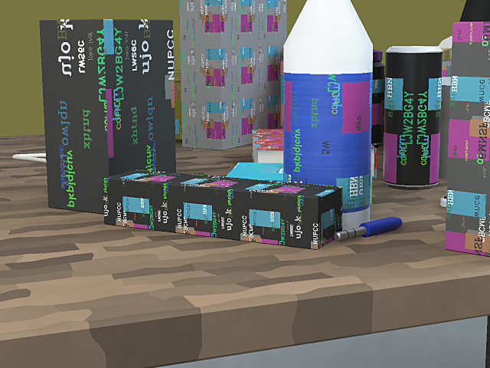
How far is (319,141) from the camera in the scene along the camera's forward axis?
2.084ft

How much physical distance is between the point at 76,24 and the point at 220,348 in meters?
0.335

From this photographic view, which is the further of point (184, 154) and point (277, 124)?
point (277, 124)

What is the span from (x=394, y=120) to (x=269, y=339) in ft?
1.224

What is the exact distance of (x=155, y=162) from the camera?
2.506ft

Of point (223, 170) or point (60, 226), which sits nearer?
point (60, 226)

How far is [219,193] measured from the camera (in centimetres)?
62.6

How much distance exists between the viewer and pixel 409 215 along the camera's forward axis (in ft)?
2.311

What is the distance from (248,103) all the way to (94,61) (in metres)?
0.455

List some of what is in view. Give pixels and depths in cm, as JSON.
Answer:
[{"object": "box", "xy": [225, 208], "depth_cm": 62.6}]

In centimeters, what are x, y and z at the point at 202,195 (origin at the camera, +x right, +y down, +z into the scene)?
(-3.1, 0.9, 63.3)

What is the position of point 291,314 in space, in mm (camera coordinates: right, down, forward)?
(27, 75, 494)

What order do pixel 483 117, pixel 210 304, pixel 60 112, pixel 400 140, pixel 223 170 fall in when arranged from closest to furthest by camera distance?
pixel 210 304
pixel 483 117
pixel 60 112
pixel 400 140
pixel 223 170

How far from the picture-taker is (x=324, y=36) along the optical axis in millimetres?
625

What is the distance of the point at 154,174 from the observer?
2.259 ft

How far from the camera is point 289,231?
0.604 meters

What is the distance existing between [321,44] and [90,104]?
20.3 cm

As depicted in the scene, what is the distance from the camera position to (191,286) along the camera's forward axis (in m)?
0.516
